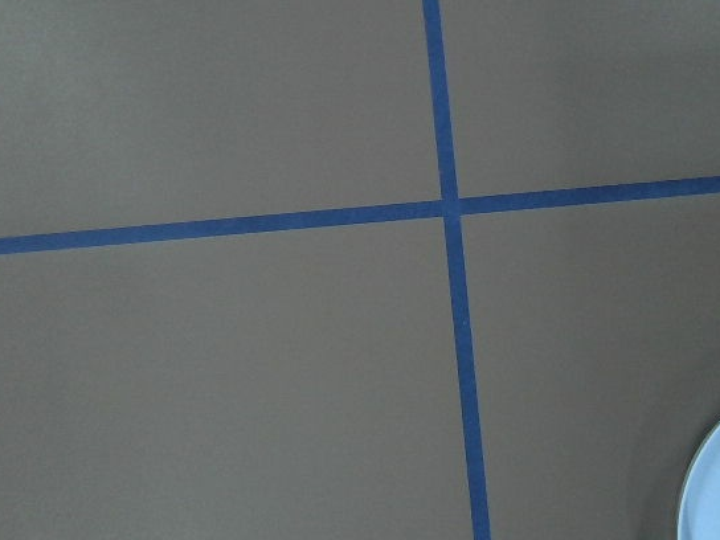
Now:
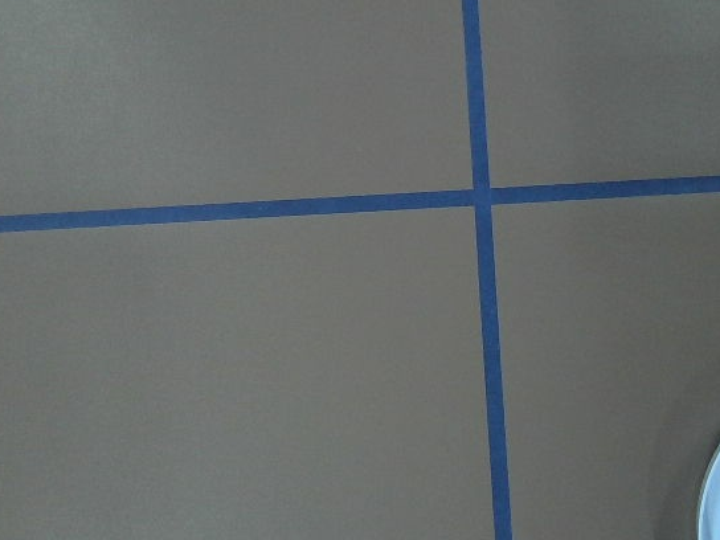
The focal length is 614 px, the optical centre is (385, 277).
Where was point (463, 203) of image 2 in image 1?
[432, 214]
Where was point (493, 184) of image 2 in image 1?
[461, 194]
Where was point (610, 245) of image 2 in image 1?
[582, 251]
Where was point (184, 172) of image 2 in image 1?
[148, 192]
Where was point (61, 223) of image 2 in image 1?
[25, 247]
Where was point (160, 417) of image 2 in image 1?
[134, 441]
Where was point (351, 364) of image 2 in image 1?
[324, 381]
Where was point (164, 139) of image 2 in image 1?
[127, 159]
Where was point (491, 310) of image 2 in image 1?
[464, 321]
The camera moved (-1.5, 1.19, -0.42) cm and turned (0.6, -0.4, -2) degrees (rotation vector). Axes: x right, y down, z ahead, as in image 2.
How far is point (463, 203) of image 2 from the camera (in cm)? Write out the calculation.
Same point in image 1: (432, 214)
Lens distortion: small
With the camera's turn undone = (432, 214) rotated by (-0.6, 0.4, 2) degrees = (438, 222)
Disparity in x = 438 − 463 = -25 px
Pixels from centre = 438 − 385 = 53 px
Depth = (focal length × move right − pixels from centre × move ahead) ÷ disparity = (614 × (-1.5) − 53 × (-0.42)) ÷ (-25) = (-921 − (-22.26)) ÷ (-25) = -898.74 ÷ (-25) = 35.9 cm
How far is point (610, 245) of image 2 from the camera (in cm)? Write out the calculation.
Same point in image 1: (582, 251)
Lens distortion: small
With the camera's turn undone = (582, 251) rotated by (-0.6, 0.4, 2) degrees = (587, 264)
Disparity in x = 587 − 610 = -23 px
Pixels from centre = 587 − 385 = 202 px
Depth = (focal length × move right − pixels from centre × move ahead) ÷ disparity = (614 × (-1.5) − 202 × (-0.42)) ÷ (-23) = (-921 − (-84.84)) ÷ (-23) = -836.16 ÷ (-23) = 36.4 cm
